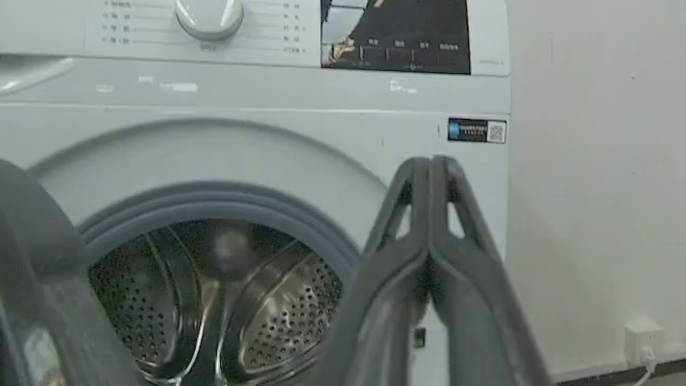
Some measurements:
The spot at pixel column 136, row 145 and the spot at pixel column 532, row 139: which one is nearer to the camera?
A. the spot at pixel column 136, row 145
B. the spot at pixel column 532, row 139

A.

how far away is the spot at pixel column 297, row 81 from the spot at pixel column 570, row 143
A. 159.2 centimeters
B. 83.1 centimeters

B.

Is the spot at pixel column 178, row 138 in front of the spot at pixel column 550, row 315, as seen from the camera?
A. No
B. Yes

B.

camera to the spot at pixel column 570, row 143 distance pls
A. 213.6 centimeters
B. 109.7 centimeters

B.

How far does the camera sit from the spot at pixel column 297, row 81?
A. 48.2 centimeters
B. 23.5 centimeters

A.

depth of the spot at pixel column 359, row 52
A. 29.7 centimeters
B. 48.3 centimeters

B.

